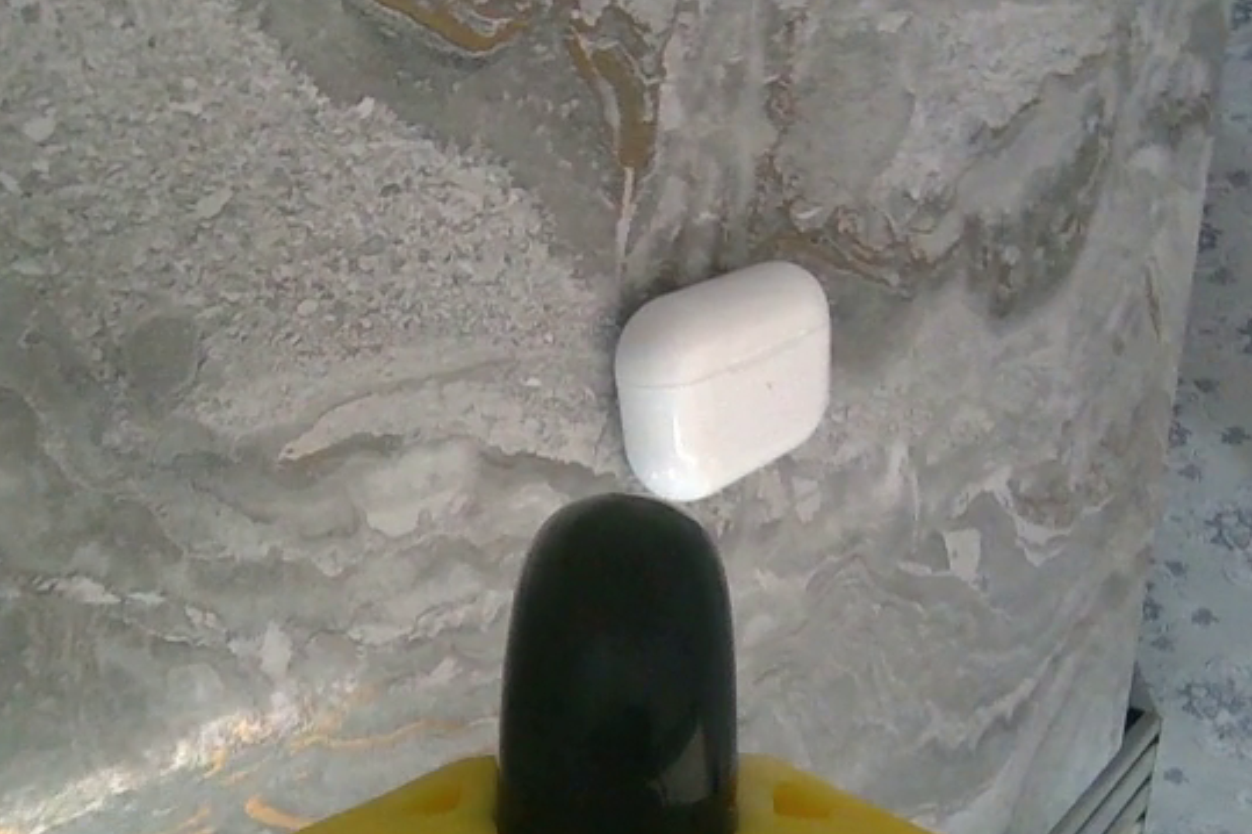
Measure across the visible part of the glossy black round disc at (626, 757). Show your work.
True span ≈ 1.9 cm
Endpoints: (499, 754), (736, 760)
Apparent span = √((736 − 499)² + (760 − 754)²) = 237 px
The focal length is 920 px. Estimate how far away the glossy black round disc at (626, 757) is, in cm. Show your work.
Depth = focal length × true span ÷ apparent span = 920 × 1.9 ÷ 237 = 7.4 cm
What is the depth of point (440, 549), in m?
0.171
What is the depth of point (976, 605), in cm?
34.9
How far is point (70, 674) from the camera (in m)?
0.131
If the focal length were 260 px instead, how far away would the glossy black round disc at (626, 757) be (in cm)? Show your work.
Depth = focal length × true span ÷ apparent span = 260 × 1.9 ÷ 237 = 2.1 cm
